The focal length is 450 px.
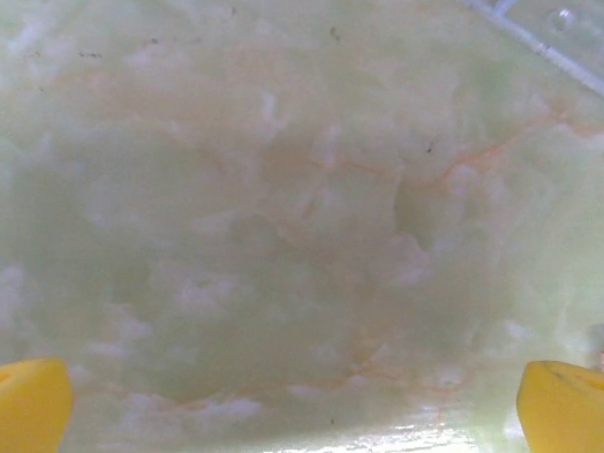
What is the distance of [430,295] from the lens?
5.10 inches

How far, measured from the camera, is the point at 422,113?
13.1 centimetres

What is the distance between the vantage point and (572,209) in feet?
0.45

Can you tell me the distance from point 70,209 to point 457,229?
10.6 cm

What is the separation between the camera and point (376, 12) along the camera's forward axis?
0.13 meters

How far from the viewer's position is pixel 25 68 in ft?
0.38

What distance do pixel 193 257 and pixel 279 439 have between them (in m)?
0.05

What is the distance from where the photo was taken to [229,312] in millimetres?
121

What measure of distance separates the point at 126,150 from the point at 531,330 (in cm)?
12.5

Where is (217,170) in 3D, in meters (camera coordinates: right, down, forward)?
(-0.023, -0.015, 0.122)

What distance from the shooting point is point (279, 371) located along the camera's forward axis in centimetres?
12.3

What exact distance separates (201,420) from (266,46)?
10.3 centimetres

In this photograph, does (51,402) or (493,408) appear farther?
(493,408)

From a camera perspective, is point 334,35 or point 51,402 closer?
point 51,402

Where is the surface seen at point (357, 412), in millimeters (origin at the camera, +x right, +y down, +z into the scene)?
(15, 51, 125)

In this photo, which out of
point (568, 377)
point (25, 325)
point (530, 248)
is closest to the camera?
point (568, 377)

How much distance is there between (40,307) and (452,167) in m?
0.12

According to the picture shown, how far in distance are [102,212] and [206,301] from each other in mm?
36

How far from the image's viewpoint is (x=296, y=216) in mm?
125

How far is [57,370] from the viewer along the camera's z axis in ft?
0.29

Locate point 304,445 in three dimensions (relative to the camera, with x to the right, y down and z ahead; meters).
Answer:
(0.001, 0.059, 0.123)

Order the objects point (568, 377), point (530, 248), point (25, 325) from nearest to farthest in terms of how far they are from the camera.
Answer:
1. point (568, 377)
2. point (25, 325)
3. point (530, 248)
